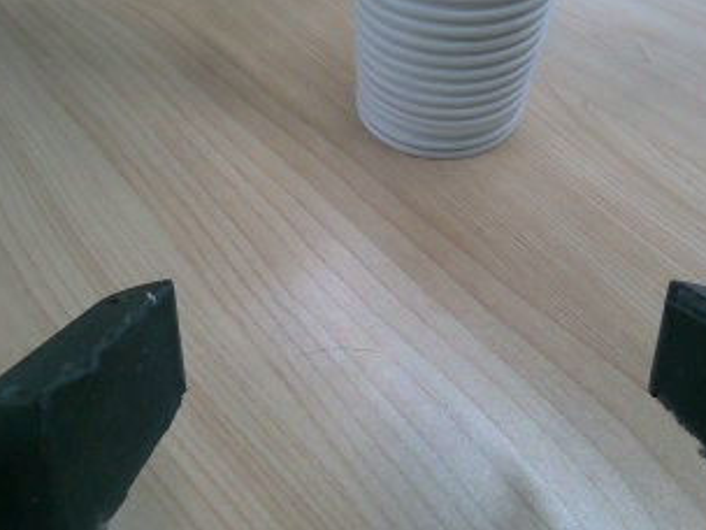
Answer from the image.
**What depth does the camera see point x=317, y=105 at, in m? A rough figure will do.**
roughly 0.23m

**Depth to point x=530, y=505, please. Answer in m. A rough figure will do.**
roughly 0.13m

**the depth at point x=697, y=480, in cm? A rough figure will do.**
roughly 13cm

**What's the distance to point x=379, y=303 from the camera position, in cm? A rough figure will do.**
roughly 17cm

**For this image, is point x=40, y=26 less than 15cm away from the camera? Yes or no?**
no

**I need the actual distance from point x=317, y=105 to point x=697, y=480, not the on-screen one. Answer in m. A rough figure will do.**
roughly 0.19m

